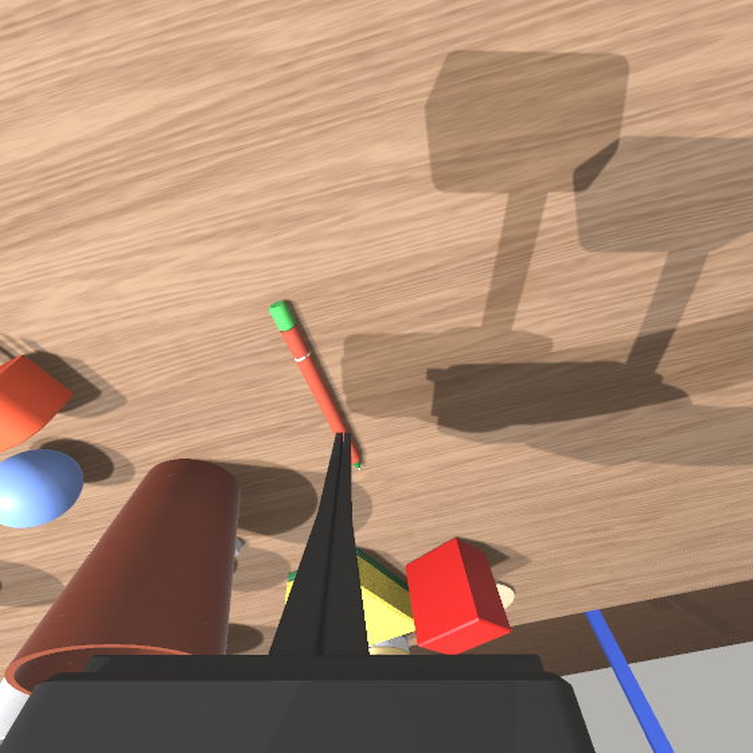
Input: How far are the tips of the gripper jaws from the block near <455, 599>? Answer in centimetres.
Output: About 21.1 centimetres
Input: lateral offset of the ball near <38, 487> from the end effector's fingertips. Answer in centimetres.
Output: Left: 15.5 centimetres
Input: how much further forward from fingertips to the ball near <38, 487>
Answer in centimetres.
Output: About 1.9 centimetres
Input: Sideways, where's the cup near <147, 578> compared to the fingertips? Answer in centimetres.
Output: Left: 8.7 centimetres
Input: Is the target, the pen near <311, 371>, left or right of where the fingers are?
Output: Left
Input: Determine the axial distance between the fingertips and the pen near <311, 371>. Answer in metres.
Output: About 0.051 metres
